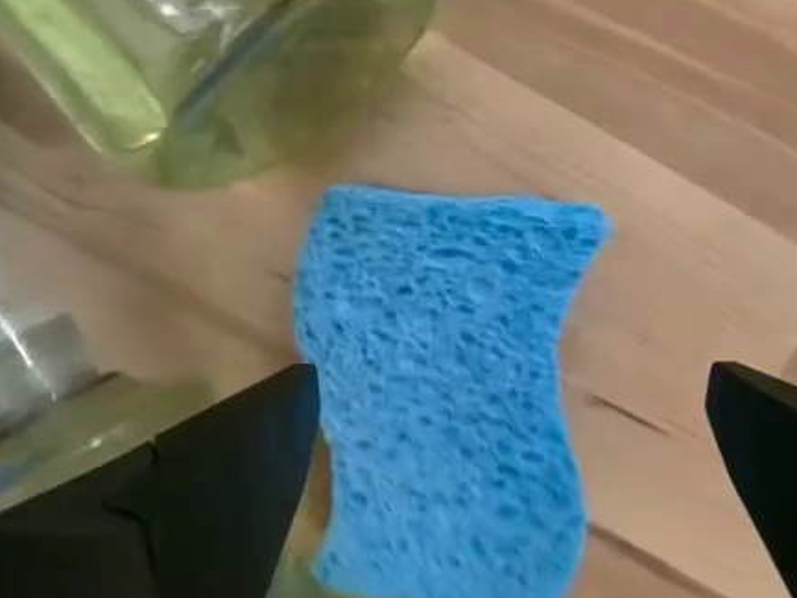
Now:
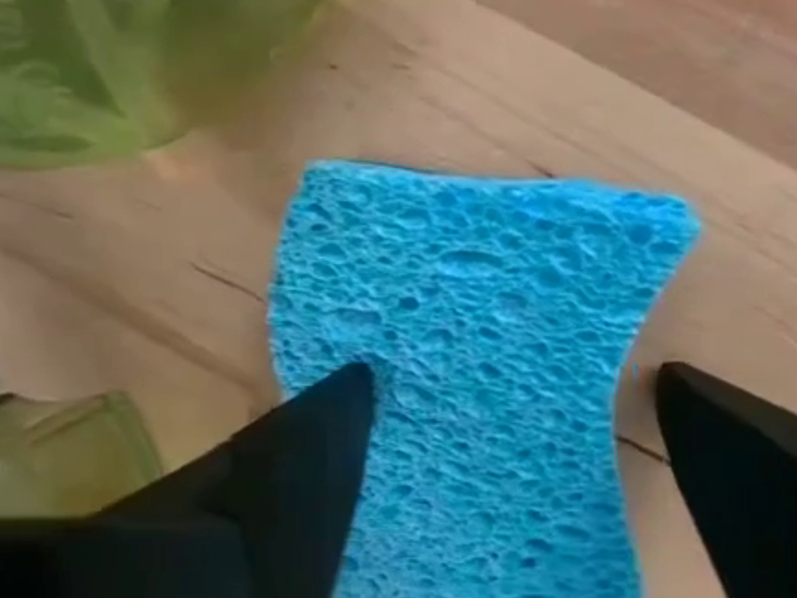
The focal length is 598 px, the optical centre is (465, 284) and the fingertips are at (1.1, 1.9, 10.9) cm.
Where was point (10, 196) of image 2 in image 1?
[109, 210]
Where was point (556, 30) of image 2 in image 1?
[565, 99]
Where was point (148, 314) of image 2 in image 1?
[223, 306]
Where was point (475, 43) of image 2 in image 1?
[503, 104]
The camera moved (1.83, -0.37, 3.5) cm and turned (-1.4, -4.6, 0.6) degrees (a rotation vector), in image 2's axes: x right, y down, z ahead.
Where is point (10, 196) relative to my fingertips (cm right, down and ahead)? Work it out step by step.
In image 1: (109, 210)
Lens distortion: small
Corrected for the turn = (109, 210) rotated by (1.4, 4.6, -0.6) degrees = (169, 202)
Shift in x = 169 - 10 = 159 px
Pixels from centre = 169 - 465 = -296 px
Depth = (focal length × move right - pixels from centre × move ahead) / shift = (598 × 1.83 - (-296) × 3.5) / 159 = (1094.34 - (-1036)) / 159 = 2130.34 / 159 = 13.4 cm
Right of the camera ≈ -10.4 cm
Down from the camera ≈ -2.0 cm
From the fingertips = (right, down, depth) - fingertips = (-10.4, -2.0, 13.4) - (1.1, 1.9, 10.9) = (-11.5, -3.9, 2.5) cm
Would closing now pinch that exact spot? no
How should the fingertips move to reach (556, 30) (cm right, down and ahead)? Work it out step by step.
In image 1: (565, 99)
Lens distortion: small
Corrected for the turn = (565, 99) rotated by (1.4, 4.6, -0.6) degrees = (614, 78)
Shift in x = 614 - 556 = 58 px
Pixels from centre = 614 - 465 = 149 px
Depth = (focal length × move right - pixels from centre × move ahead) / shift = (598 × 1.83 - 149 × 3.5) / 58 = (1094.34 - 521.5) / 58 = 572.84 / 58 = 9.9 cm
Right of the camera = (x - centre x) × depth / focal length = (556 - 465) × 9.9 / 598 = 1.5 cm
Down from the camera = (y - centre y) × depth / focal length = (30 - 284) × 9.9 / 598 = -4.2 cm
From the fingertips = (right, down, depth) - fingertips = (1.5, -4.2, 9.9) - (1.1, 1.9, 10.9) = (0.4, -6.1, -1.0) cm
Would closing now pinch that exact spot? no
